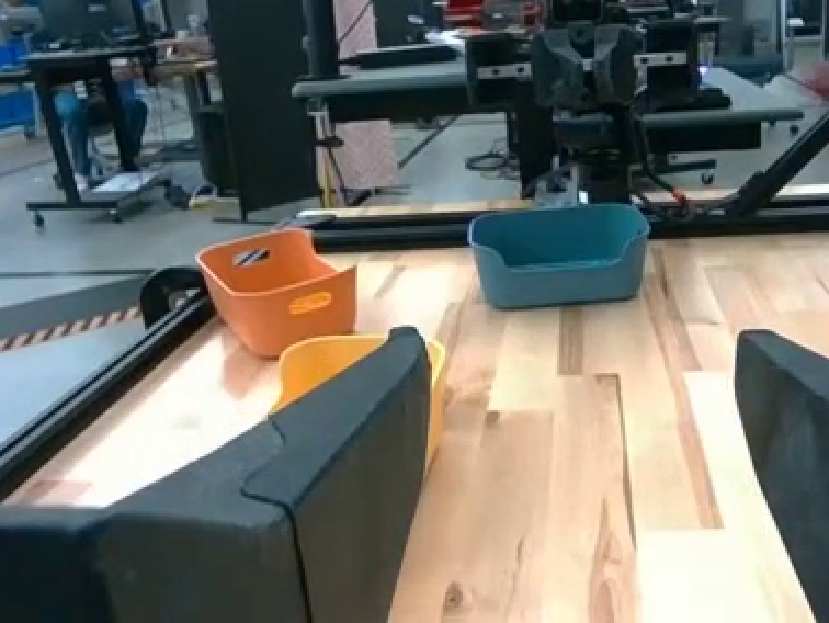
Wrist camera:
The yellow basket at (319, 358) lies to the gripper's left.
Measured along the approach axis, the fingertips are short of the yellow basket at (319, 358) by 0.29 m.
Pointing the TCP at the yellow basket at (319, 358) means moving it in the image down.
